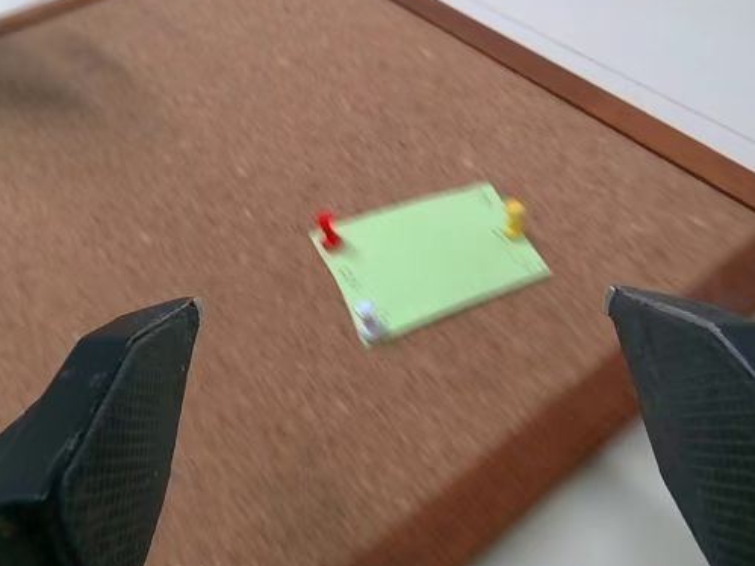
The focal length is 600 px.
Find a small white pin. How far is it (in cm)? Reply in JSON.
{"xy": [371, 326], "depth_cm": 19.6}
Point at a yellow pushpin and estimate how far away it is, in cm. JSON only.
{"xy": [515, 211], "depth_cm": 21.6}
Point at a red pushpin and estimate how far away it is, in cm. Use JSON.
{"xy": [330, 238], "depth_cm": 21.9}
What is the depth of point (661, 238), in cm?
21.7
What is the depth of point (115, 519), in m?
0.069
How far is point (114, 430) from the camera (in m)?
0.068
